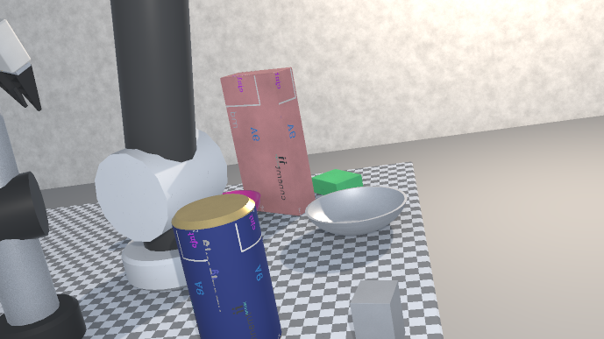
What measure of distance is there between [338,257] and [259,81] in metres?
0.25

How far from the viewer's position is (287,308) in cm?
53.0

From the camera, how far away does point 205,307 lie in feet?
1.46

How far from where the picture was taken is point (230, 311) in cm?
44.2

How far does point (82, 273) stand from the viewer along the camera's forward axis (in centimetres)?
69.5

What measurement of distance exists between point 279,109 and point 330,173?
15.7cm

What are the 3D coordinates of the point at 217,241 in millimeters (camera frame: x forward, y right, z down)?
(426, -61, 52)

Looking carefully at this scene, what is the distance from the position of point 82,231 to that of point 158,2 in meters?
0.44

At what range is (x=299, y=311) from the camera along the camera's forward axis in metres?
0.52

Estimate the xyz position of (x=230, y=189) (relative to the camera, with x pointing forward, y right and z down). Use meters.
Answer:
(0.928, -0.114, 0.032)

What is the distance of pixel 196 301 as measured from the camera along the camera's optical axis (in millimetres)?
450

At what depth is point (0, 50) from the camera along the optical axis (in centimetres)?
74.5

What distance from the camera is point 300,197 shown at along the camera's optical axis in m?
0.76

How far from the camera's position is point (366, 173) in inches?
34.73

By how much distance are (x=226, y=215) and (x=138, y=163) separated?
7.26 inches

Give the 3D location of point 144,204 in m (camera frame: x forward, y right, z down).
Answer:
(0.589, -0.159, 0.035)
